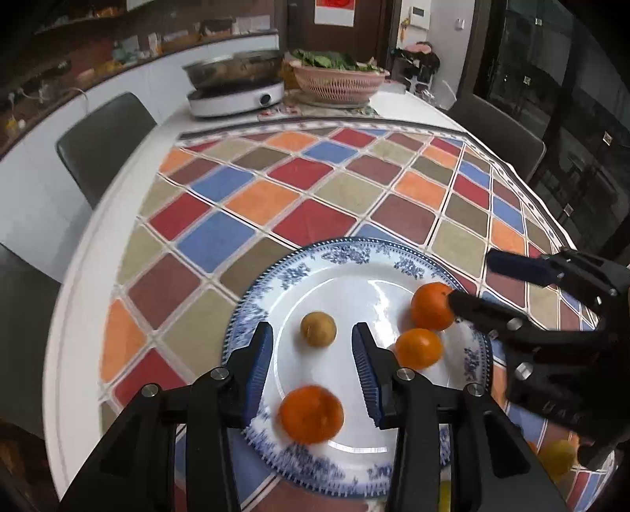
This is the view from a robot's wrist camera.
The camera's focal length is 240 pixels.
The camera depth at the blue-and-white plate @ column 354, row 256 is 22 centimetres.
The real-world width of the small tan fruit @ column 318, row 329 is close to 3 centimetres.
Looking through the camera, the steel pan @ column 234, row 70 is about 36 centimetres away.
